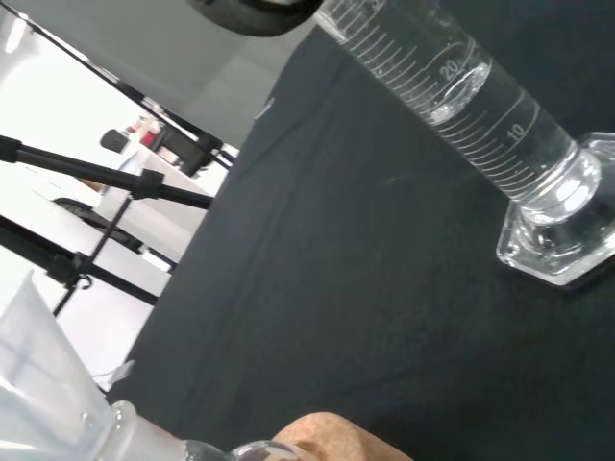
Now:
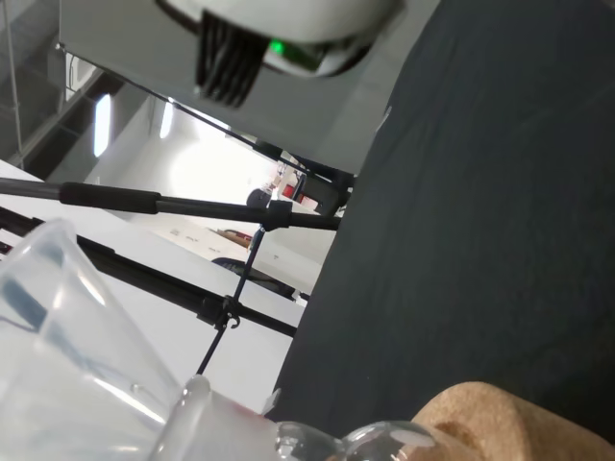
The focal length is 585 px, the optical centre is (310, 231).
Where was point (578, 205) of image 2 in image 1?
[423, 269]
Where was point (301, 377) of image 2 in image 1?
[157, 354]
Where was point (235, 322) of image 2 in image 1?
[87, 283]
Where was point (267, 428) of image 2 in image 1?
[177, 447]
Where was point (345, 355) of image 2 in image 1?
[207, 344]
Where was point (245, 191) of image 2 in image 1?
[100, 130]
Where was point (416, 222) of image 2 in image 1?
[289, 233]
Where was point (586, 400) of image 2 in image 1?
[406, 429]
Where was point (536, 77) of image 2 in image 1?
[408, 138]
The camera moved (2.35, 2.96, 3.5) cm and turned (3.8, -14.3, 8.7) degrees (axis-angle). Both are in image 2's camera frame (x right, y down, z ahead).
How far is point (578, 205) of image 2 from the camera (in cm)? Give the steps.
Match in image 1: (423, 269)
Lens distortion: small
With the camera's turn undone = (423, 269) rotated by (-3.8, 14.3, -8.7) degrees = (595, 282)
Disparity in y = 282 - 205 = 77 px
Pixels from centre = 282 - 231 = 51 px
Depth = (focal length * move down - pixels from centre * move ahead) / disparity = (585 * 2.96 - 51 * 3.5) / 77 = (1731.6 - 178.5) / 77 = 1553.1 / 77 = 20.2 cm
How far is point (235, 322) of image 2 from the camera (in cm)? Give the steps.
Match in image 1: (87, 283)
Lens distortion: small
With the camera's turn undone = (87, 283) rotated by (-3.8, 14.3, -8.7) degrees = (253, 339)
Disparity in x = 253 - 235 = 18 px
Pixels from centre = 253 - 310 = -57 px
Depth = (focal length * move right - pixels from centre * move ahead) / disparity = (585 * 2.35 - (-57) * 3.5) / 18 = (1374.75 - (-199.5)) / 18 = 1574.25 / 18 = 87.5 cm
